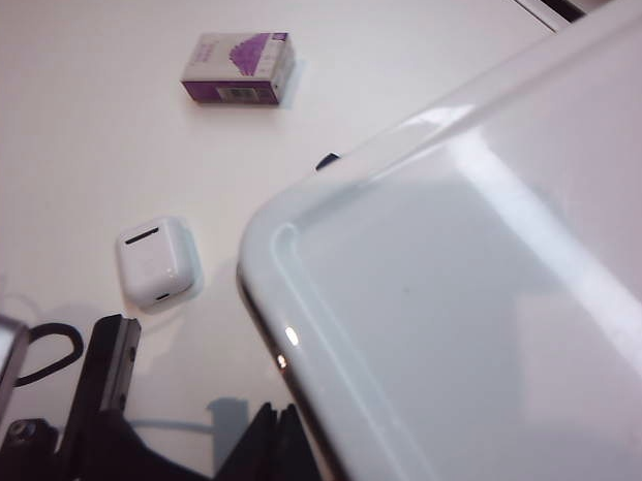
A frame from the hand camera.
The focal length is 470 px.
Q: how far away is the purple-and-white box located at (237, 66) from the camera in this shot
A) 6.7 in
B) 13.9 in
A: B
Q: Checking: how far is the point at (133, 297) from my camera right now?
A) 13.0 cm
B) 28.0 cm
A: B
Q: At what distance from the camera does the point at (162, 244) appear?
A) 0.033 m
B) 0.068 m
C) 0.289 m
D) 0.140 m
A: C
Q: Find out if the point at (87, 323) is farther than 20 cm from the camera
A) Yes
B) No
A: A
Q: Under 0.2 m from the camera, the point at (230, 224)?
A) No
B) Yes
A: A
